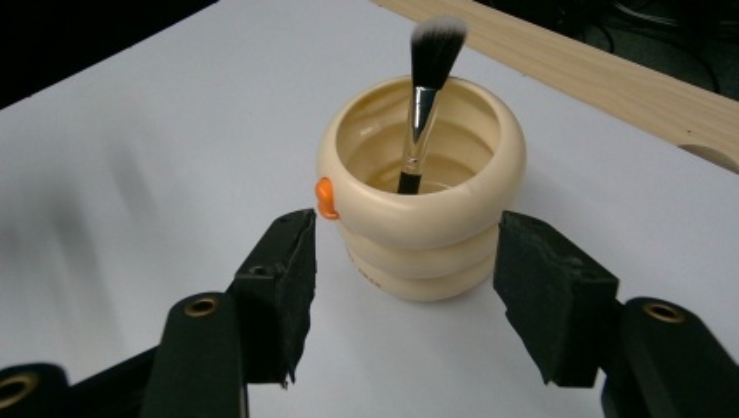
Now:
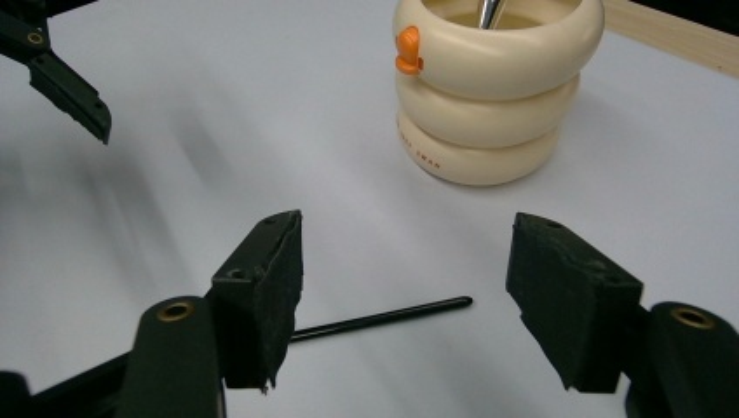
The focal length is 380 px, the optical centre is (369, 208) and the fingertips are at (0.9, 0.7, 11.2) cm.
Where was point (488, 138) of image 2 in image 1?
[420, 272]
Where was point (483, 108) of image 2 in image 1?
[408, 252]
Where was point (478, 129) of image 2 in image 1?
[407, 267]
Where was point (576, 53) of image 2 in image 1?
[490, 204]
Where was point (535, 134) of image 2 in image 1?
[468, 265]
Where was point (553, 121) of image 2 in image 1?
[485, 251]
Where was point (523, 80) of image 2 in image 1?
[440, 236]
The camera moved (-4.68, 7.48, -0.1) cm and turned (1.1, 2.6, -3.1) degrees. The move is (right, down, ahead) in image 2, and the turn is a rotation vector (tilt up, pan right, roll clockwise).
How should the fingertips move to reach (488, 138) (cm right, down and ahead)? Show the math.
Match in image 1: (420, 272)
Lens distortion: small
With the camera's turn undone = (420, 272) rotated by (-1.1, -2.6, 3.1) degrees = (399, 281)
Parallax in y = 281 - 138 = 143 px
Pixels from centre = 281 - 208 = 73 px
Depth = (focal length × move down - pixels from centre × move ahead) / parallax = (380 × 7.48 - 73 × (-0.1)) / 143 = (2842.4 - (-7.3)) / 143 = 2849.7 / 143 = 19.9 cm
Right of the camera = (x - centre x) × depth / focal length = (488 - 369) × 19.9 / 380 = 6.2 cm
Down from the camera = (y - centre y) × depth / focal length = (138 - 208) × 19.9 / 380 = -3.7 cm
From the fingertips = (right, down, depth) - fingertips = (6.2, -3.7, 19.9) - (0.9, 0.7, 11.2) = (5.3, -4.4, 8.7) cm
Would closing now pinch that exact spot? no
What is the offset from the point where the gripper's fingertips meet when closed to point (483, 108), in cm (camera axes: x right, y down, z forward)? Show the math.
Match in image 1: (408, 252)
Lens distortion: small
With the camera's turn undone = (408, 252) rotated by (-1.1, -2.6, 3.1) degrees = (388, 261)
Parallax in y = 261 - 108 = 153 px
Pixels from centre = 261 - 208 = 53 px
Depth = (focal length × move down - pixels from centre × move ahead) / parallax = (380 × 7.48 - 53 × (-0.1)) / 153 = (2842.4 - (-5.3)) / 153 = 2847.7 / 153 = 18.6 cm
Right of the camera = (x - centre x) × depth / focal length = (483 - 369) × 18.6 / 380 = 5.6 cm
Down from the camera = (y - centre y) × depth / focal length = (108 - 208) × 18.6 / 380 = -4.9 cm
From the fingertips = (right, down, depth) - fingertips = (5.6, -4.9, 18.6) - (0.9, 0.7, 11.2) = (4.7, -5.6, 7.4) cm
Would closing now pinch that exact spot? no
